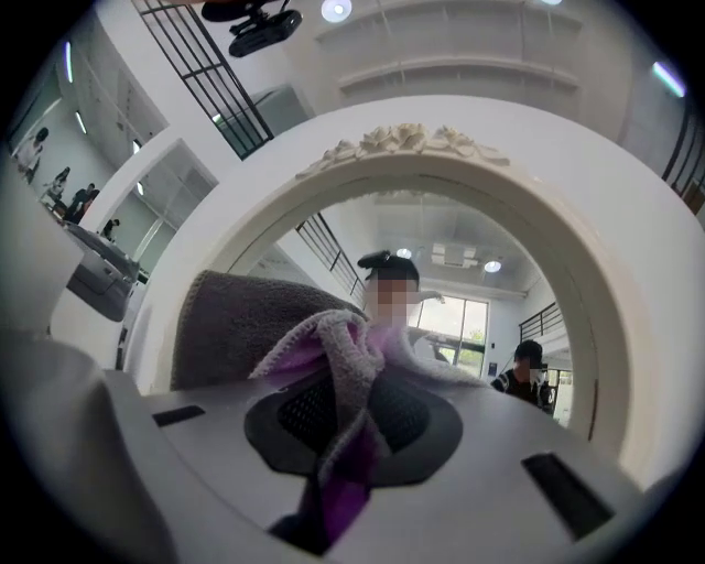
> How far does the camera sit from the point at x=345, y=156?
8.8 in
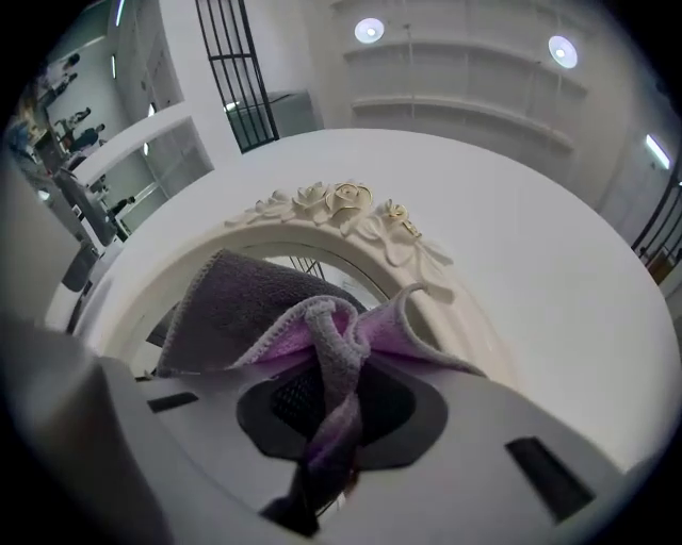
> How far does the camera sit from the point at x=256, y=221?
8.1 in
